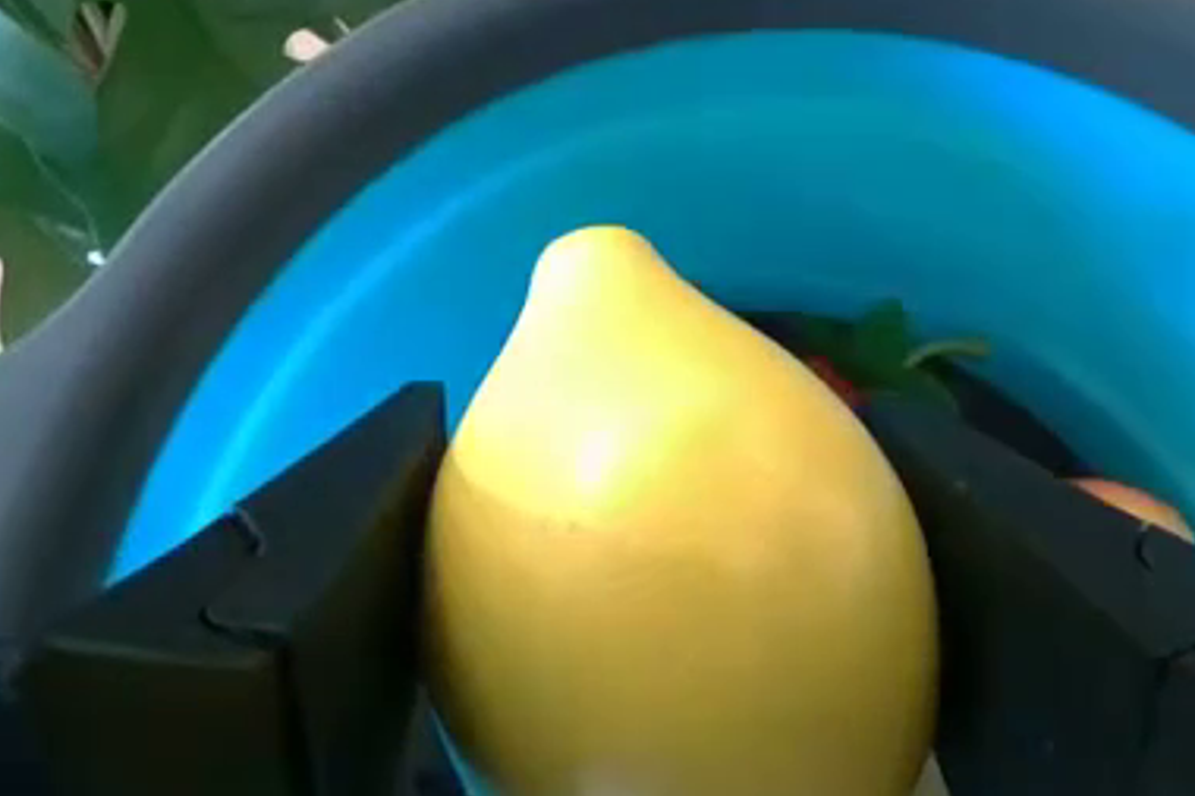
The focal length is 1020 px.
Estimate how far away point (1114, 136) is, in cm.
14.2
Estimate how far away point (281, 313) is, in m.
0.123
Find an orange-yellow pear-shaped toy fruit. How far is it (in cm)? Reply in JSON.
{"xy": [680, 586], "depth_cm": 7.1}
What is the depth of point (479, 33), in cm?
12.6
